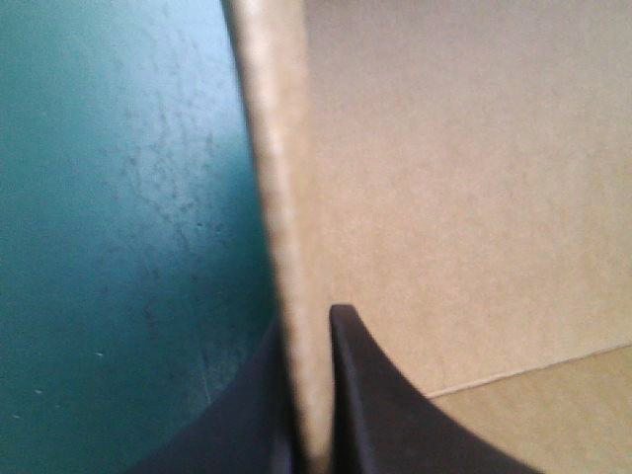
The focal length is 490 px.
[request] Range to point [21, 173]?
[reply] 23.2 cm
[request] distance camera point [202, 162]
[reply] 25.2 cm
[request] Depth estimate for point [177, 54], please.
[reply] 25.5 cm
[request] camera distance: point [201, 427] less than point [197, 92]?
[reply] yes
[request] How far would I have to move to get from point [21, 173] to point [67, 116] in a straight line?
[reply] 3.4 cm
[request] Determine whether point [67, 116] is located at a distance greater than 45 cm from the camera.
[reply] no
